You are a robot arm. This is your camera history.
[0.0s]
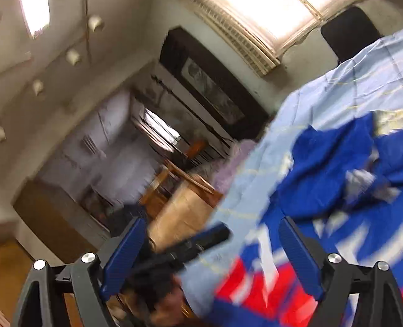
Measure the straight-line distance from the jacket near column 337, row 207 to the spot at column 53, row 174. Approx. 362.1 cm
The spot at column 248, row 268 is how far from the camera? Approx. 30.2 cm
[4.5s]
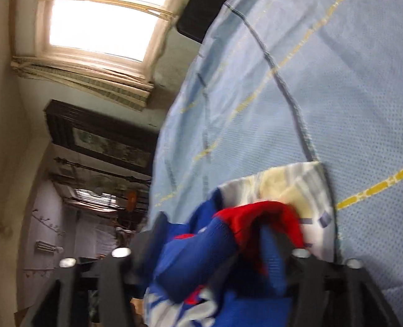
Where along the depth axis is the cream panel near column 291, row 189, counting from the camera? Approx. 11.9 cm
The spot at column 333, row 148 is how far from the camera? Approx. 10.7 cm
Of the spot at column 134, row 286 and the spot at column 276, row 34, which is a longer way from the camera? The spot at column 276, row 34
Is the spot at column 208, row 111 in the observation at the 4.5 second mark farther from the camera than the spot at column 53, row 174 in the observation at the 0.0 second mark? No
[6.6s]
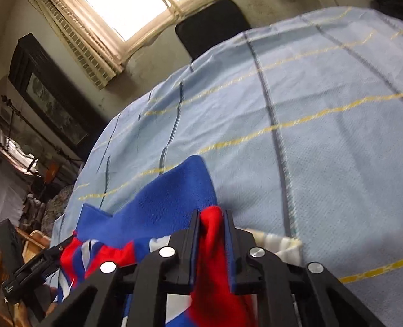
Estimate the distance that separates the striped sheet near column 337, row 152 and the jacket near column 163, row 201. Approx. 15.6 cm
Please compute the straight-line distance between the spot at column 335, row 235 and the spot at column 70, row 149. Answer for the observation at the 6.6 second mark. Approx. 229.3 cm
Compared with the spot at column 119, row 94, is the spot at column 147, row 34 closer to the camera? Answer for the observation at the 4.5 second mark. Yes
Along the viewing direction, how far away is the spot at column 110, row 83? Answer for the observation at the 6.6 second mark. Approx. 134.0 cm
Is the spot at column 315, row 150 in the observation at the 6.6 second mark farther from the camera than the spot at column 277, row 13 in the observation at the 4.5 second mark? No
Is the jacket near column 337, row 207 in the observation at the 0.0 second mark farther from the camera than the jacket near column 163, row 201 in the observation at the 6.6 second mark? Yes
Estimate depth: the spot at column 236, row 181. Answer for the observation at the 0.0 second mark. Approx. 63.5 cm
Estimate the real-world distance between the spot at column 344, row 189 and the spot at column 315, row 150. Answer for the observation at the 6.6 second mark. Approx. 4.4 cm
